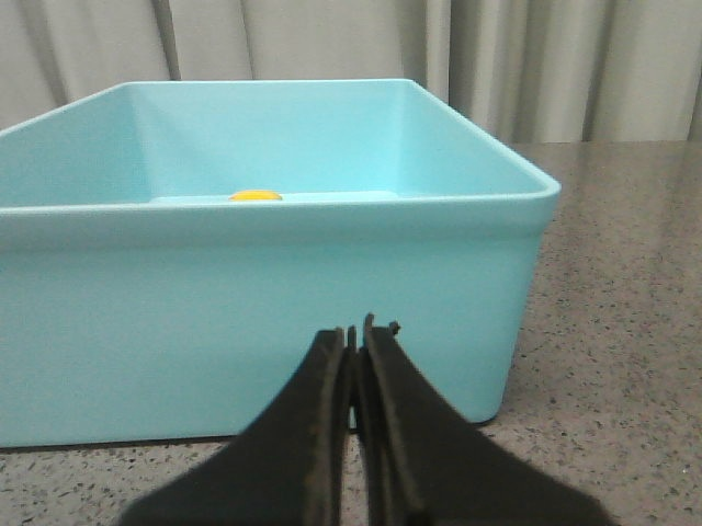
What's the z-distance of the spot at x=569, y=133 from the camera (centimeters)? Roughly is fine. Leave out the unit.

69

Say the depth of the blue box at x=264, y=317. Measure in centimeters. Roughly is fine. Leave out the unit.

19

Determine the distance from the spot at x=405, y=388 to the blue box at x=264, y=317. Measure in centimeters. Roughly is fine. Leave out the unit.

11

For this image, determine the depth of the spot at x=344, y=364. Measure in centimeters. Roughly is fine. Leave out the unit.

11

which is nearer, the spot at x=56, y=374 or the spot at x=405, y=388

spot at x=405, y=388

